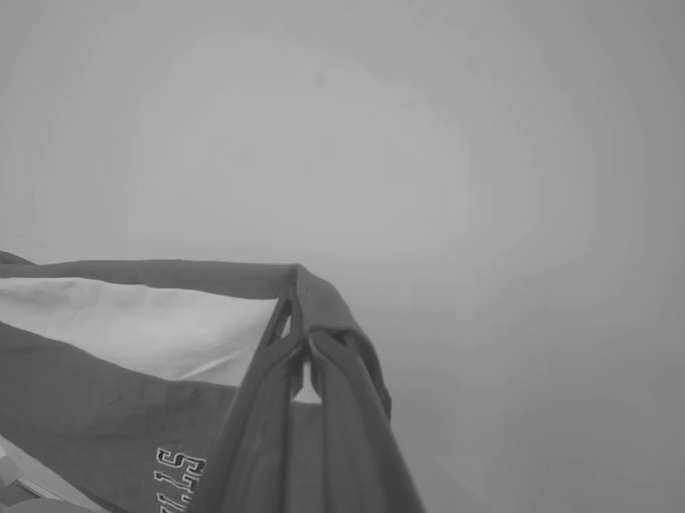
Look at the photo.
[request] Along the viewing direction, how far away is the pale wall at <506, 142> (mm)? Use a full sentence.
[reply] The pale wall at <506, 142> appears at a camera distance of 208 millimetres.
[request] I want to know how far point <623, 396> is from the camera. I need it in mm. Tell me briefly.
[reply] From the lens, point <623, 396> is about 207 millimetres away.
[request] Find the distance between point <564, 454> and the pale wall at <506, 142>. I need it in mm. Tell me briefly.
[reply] Point <564, 454> and the pale wall at <506, 142> are 206 millimetres apart.
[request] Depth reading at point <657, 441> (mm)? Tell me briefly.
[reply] In camera coordinates, point <657, 441> has a depth of 212 millimetres.
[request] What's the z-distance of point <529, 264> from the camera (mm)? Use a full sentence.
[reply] Relative to the camera, point <529, 264> sits at a depth of 209 millimetres.
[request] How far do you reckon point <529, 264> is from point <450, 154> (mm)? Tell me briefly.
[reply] Going straight from point <529, 264> to point <450, 154> covers 81 millimetres.
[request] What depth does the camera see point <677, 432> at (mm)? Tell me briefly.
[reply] Looking through the camera, point <677, 432> is about 209 millimetres away.
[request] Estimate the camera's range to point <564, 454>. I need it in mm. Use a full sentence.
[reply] The distance between the camera and point <564, 454> comes out to 231 millimetres.
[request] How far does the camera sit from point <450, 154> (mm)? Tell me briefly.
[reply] From the lens, point <450, 154> is about 224 millimetres away.
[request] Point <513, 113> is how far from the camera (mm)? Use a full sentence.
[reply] From the viewpoint of this photo, point <513, 113> is 203 millimetres away.
